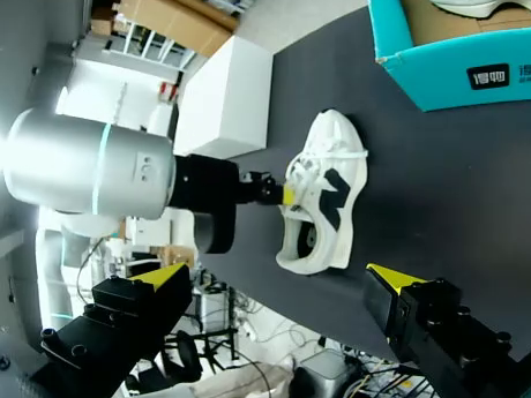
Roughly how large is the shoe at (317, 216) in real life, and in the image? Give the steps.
True size ≈ 27.1 cm
Edges: (305, 274), (339, 113)
Size in the image = sqrt((339 - 305)^2 + (274 - 113)^2) = 165 px
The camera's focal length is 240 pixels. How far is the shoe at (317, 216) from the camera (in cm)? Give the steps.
Depth = focal length * true size / size in the image = 240 * 27.1 / 165 = 39.4 cm
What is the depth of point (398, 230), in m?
0.34
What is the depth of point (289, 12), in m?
2.01
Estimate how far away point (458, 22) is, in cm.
25.9
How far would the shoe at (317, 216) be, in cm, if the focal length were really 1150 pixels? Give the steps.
Depth = focal length * true size / size in the image = 1150 * 27.1 / 165 = 188.9 cm
